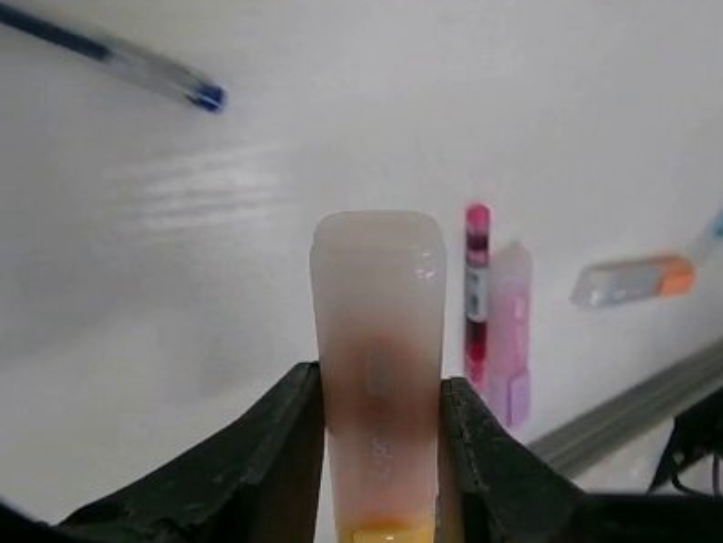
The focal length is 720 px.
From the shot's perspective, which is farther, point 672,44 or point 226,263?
point 672,44

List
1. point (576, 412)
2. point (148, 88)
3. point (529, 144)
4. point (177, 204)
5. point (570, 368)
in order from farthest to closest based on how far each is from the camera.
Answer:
point (576, 412), point (570, 368), point (529, 144), point (177, 204), point (148, 88)

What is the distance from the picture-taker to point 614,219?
0.392 meters

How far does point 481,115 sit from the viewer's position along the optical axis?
288 millimetres

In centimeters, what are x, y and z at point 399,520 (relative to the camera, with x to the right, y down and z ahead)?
(0.9, 5.5, 15.7)

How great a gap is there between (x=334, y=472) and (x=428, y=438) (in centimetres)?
2.3

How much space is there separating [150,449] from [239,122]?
12.2cm

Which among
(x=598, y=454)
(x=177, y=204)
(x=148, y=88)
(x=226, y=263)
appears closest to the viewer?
(x=148, y=88)

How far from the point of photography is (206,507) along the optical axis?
0.245ft

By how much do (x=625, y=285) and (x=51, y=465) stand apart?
12.72 inches

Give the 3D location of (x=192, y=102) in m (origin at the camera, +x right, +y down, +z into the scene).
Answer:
(-0.048, -0.048, 0.211)

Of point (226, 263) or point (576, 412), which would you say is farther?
point (576, 412)

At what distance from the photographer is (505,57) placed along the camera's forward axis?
28.1 centimetres

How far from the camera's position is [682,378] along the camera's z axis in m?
0.584

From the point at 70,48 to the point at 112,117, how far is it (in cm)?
2.2

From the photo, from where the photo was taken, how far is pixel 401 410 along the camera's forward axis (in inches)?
5.50

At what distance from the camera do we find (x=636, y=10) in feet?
1.047

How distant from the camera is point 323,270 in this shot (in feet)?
0.416

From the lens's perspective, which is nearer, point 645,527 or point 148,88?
point 645,527

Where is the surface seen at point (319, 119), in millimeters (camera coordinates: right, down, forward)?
(-14, -50, 241)

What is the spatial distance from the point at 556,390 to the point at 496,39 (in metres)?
0.247

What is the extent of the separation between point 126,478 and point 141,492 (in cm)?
19.4

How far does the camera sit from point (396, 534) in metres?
0.159
